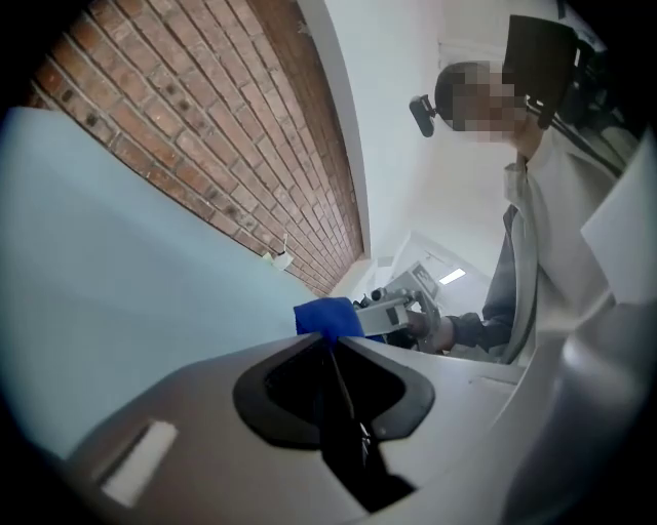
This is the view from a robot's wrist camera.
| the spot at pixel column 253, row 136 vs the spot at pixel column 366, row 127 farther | spot at pixel column 366, row 127 |
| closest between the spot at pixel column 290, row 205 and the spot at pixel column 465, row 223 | spot at pixel column 290, row 205 |
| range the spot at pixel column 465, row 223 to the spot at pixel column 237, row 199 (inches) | 99 |
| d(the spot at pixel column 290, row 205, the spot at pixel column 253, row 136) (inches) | 13 |
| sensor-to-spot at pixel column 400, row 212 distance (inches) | 66 |
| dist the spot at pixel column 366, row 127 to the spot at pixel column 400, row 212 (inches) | 51 |
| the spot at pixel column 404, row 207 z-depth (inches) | 66 |
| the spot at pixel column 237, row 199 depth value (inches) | 19 |
